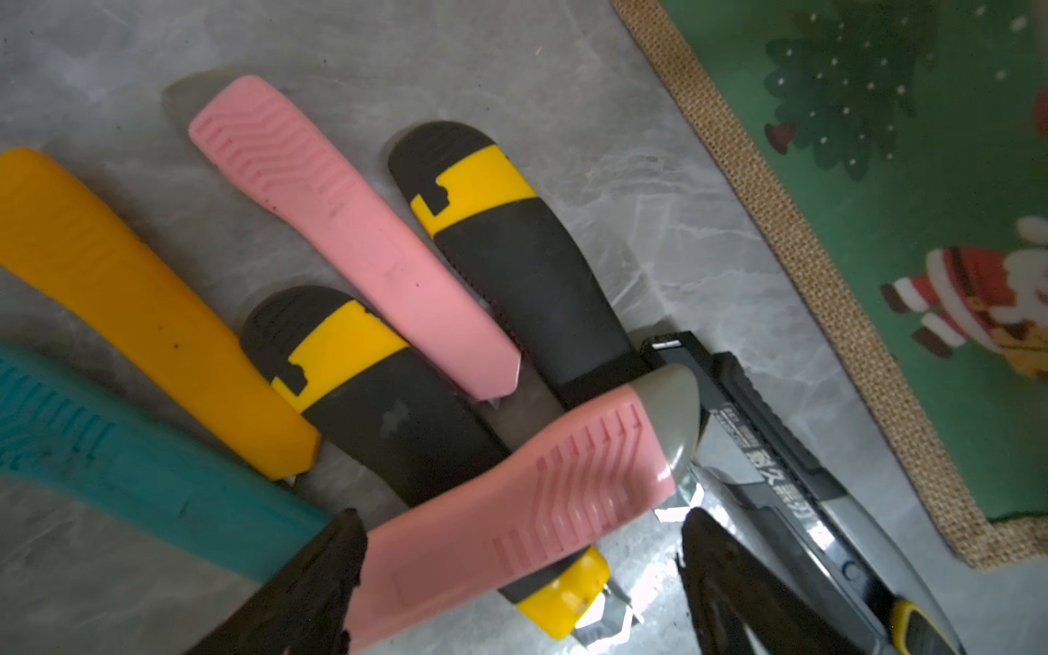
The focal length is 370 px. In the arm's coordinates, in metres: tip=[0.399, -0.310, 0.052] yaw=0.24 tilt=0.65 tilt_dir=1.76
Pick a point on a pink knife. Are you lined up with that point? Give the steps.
Pink knife: at (539, 487)
Where the gripper would land, going straight down: (520, 514)
Error right in the image ~ 0.006 m
Error up in the image ~ 0.007 m
Image right, in the arm's axes = (cos(yaw), sin(yaw)) = (cos(0.24), sin(0.24)) = (0.971, 0.238)
Image up, in the arm's axes = (-sin(yaw), cos(yaw)) = (-0.238, 0.971)
Move = error right * image right + error up * image up = 0.006 * (0.971, 0.238) + 0.007 * (-0.238, 0.971) = (0.004, 0.008) m
Target = tip + move = (0.399, -0.310) + (0.004, 0.008) = (0.403, -0.302) m
Distance to move = sqrt(0.004**2 + 0.008**2) = 0.009 m
Lined up (within 0.02 m)? 0.009 < 0.02, so yes
